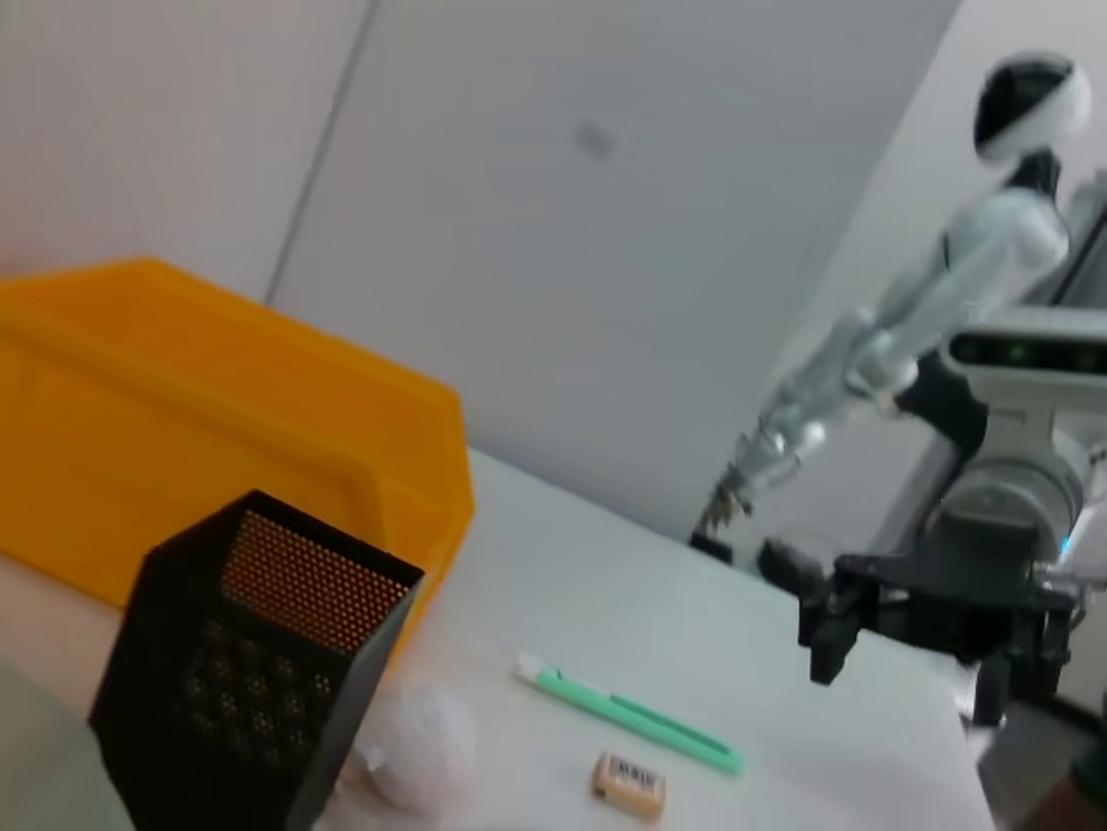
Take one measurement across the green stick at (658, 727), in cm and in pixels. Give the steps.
True span ≈ 12.8 cm
Endpoints: (516, 664), (743, 765)
Span in the image = √((743 - 516)² + (765 - 664)²) = 248 px
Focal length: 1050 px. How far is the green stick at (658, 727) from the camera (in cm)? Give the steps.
Depth = focal length × true span / span in the image = 1050 × 12.8 / 248 = 54.2 cm
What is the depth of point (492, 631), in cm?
58.6
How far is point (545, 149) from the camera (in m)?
0.805
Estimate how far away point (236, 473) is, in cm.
44.0
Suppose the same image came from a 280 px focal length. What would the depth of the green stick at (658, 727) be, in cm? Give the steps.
Depth = focal length × true span / span in the image = 280 × 12.8 / 248 = 14.5 cm
